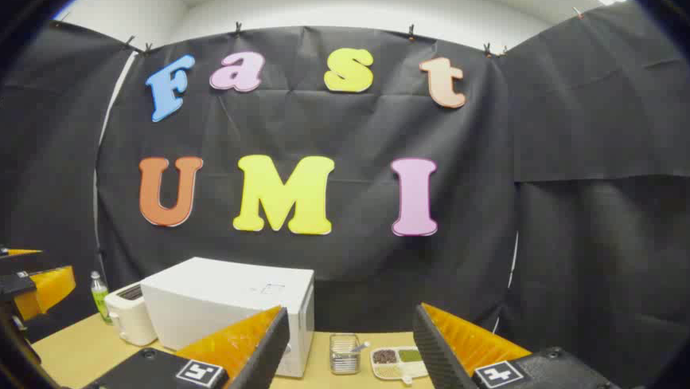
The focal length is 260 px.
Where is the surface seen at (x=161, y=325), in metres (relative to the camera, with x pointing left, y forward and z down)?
(0.479, 0.445, 0.372)

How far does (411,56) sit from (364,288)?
3.667 feet

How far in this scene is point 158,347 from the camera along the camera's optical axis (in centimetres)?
43.8

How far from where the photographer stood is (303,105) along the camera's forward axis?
0.922 m

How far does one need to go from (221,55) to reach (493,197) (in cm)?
134.3

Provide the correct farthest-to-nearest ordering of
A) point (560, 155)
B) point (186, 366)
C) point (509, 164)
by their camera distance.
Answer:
point (509, 164) > point (560, 155) > point (186, 366)

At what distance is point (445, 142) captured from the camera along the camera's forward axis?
0.913 m

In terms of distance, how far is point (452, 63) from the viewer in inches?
37.61

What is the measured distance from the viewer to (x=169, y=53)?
83.3 cm

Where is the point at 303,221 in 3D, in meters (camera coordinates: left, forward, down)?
(0.148, 0.899, 0.107)

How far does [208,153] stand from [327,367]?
36.03 inches

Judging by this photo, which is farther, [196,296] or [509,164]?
[509,164]

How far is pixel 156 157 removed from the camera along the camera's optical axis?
33.81 inches

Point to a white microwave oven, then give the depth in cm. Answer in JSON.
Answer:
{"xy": [228, 302], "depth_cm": 45.2}

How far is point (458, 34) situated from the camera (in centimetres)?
97.7

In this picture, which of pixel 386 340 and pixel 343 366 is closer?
pixel 343 366

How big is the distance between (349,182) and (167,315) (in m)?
0.759

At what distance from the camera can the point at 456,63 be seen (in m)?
0.955
